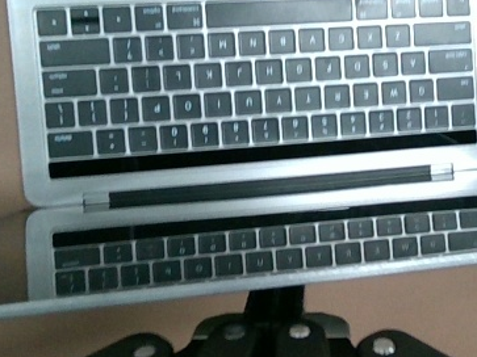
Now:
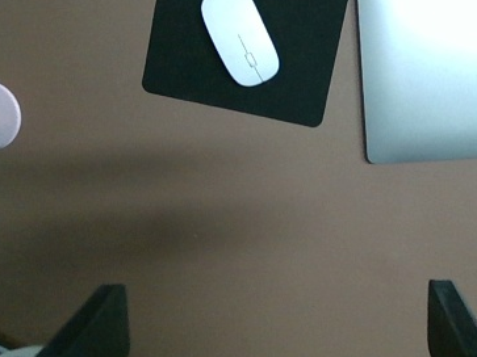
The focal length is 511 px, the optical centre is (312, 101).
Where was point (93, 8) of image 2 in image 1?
out of view
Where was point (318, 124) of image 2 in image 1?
out of view
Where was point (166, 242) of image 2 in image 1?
out of view
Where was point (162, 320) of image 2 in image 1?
out of view
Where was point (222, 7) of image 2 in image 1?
out of view
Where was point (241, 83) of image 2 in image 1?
out of view
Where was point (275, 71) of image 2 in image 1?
out of view
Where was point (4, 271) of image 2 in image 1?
out of view
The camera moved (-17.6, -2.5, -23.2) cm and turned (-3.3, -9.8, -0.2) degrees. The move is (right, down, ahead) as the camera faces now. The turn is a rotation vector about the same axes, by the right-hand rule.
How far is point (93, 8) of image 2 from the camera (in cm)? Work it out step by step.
Match in image 1: out of view, so can't triangulate
Depth ≈ 56.2 cm
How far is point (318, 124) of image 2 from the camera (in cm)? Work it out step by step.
Match in image 1: out of view, so can't triangulate
Depth ≈ 56.6 cm
